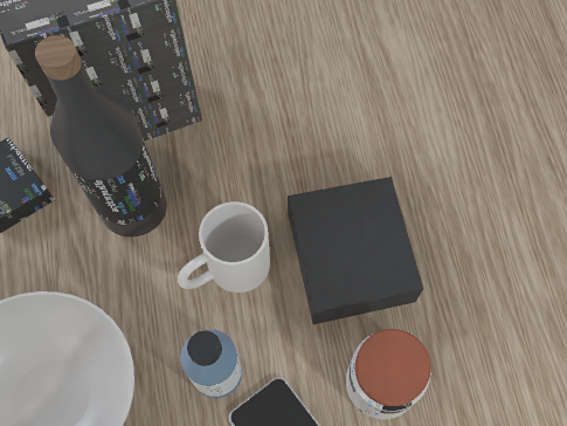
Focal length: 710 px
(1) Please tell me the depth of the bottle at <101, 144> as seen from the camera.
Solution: 65.7 cm or so.
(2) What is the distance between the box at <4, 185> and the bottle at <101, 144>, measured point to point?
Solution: They're about 23.2 cm apart.
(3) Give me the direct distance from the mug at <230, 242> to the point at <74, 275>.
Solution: I get 17.5 cm.
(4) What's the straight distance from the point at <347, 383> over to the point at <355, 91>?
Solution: 38.0 cm
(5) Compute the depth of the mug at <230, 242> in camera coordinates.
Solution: Roughly 83.0 cm.
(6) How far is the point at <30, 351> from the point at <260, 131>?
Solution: Somewhere around 35.9 cm.
